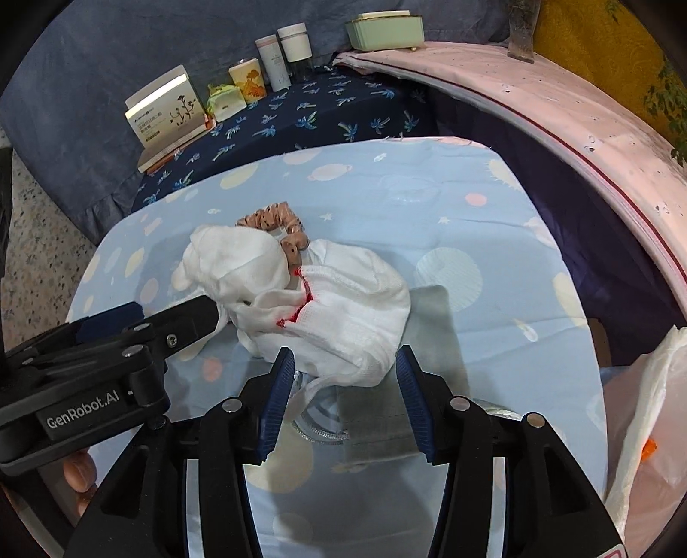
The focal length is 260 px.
Input: What's the camera's distance to the spot at column 244, row 303? (in m)
Output: 0.148 m
Input: Quick one: depth of the spot at column 204, row 168? (in m)
Output: 0.409 m
Input: camera to the spot at column 384, row 466 distance pls
(in m)
Output: 0.116 m
Input: Which of these two is further from the camera: the spot at column 419, row 262, the spot at column 227, row 403?
Output: the spot at column 419, row 262
Input: Please compute the straight-line distance between the spot at column 419, row 262 and the spot at column 445, row 98. (in m)
Output: 0.532 m
Input: Which is closer to where the photo was taken from, the spot at column 445, row 98 or the spot at column 469, row 200?
Output: the spot at column 469, row 200
Input: Estimate the real-world distance between the spot at column 227, row 403 and the spot at column 244, row 303. (in m)
Output: 0.082 m
